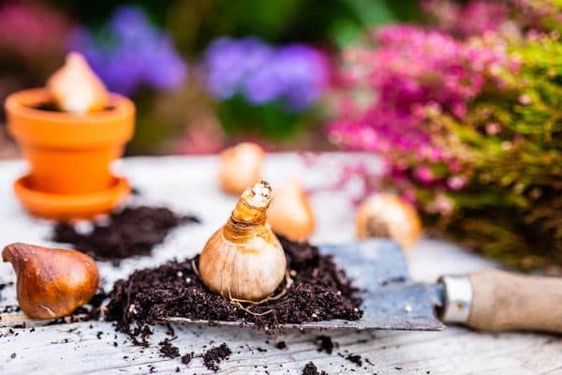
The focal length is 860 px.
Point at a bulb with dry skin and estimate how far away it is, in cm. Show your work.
Position in the image: (244, 251)
Edge pixels: (234, 299), (259, 182)
Size in pixels = √((259 − 234)² + (299 − 182)²) = 120 px
Actual size ≈ 7.6 cm
Depth = focal length × actual size / size in pixels = 860 × 7.6 / 120 = 54.5 cm
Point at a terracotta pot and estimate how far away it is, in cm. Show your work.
Position in the image: (68, 142)
Edge pixels: (9, 130), (122, 152)
Size in pixels = √((122 − 9)² + (152 − 130)²) = 115 px
Actual size ≈ 9.3 cm
Depth = focal length × actual size / size in pixels = 860 × 9.3 / 115 = 69.5 cm
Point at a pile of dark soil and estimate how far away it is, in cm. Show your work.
Position in the image: (201, 303)
Edge pixels: (108, 305), (357, 290)
Size in pixels = √((357 − 108)² + (305 − 290)²) = 249 px
Actual size ≈ 16.1 cm
Depth = focal length × actual size / size in pixels = 860 × 16.1 / 249 = 55.6 cm
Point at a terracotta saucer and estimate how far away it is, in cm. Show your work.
Position in the image: (71, 201)
Edge pixels: (20, 201), (125, 198)
Size in pixels = √((125 − 20)² + (201 − 198)²) = 105 px
Actual size ≈ 8.7 cm
Depth = focal length × actual size / size in pixels = 860 × 8.7 / 105 = 71.3 cm
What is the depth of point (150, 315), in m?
0.54
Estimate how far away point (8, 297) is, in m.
0.59
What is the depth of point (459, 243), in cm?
74.0
